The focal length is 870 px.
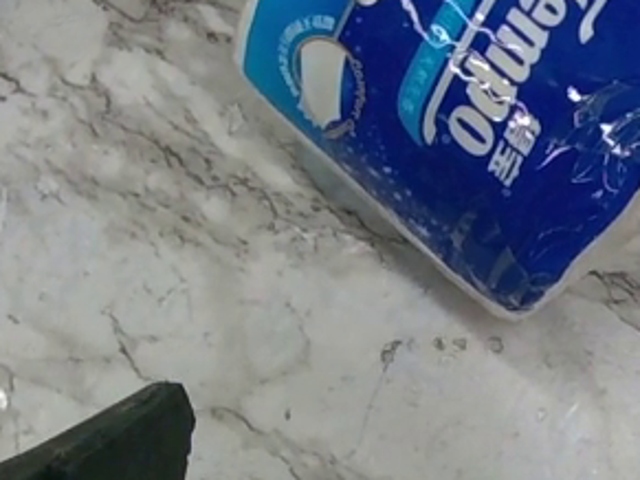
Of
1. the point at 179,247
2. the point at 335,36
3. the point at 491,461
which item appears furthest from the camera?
the point at 179,247

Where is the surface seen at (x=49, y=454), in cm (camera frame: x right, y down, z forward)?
(-3.4, 2.7, 11.6)

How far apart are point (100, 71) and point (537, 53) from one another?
178 millimetres

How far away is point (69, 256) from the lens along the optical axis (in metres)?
0.32

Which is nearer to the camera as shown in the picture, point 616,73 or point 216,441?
point 616,73

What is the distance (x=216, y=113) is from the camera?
320 mm

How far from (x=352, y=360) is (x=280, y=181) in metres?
0.07

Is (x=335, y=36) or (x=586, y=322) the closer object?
(x=335, y=36)

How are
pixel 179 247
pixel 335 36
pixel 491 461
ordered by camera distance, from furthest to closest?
pixel 179 247 → pixel 491 461 → pixel 335 36

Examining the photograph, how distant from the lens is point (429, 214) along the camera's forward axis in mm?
229

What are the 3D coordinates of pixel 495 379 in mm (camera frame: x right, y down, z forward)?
(60, 48, 289)

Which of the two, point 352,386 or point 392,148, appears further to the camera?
point 352,386

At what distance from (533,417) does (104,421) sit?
18.9 cm

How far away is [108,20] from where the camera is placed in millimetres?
331

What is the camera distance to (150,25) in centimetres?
32.9

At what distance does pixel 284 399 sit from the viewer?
297 millimetres

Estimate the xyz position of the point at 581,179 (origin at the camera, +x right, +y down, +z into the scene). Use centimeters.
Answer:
(6.3, -1.5, 20.2)

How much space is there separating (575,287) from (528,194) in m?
0.10

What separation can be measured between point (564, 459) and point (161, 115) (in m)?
0.18

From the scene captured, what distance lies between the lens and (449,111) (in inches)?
8.35

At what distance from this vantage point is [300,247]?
1.005 feet

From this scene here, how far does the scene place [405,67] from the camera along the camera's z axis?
0.21 meters

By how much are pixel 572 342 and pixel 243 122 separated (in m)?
0.14
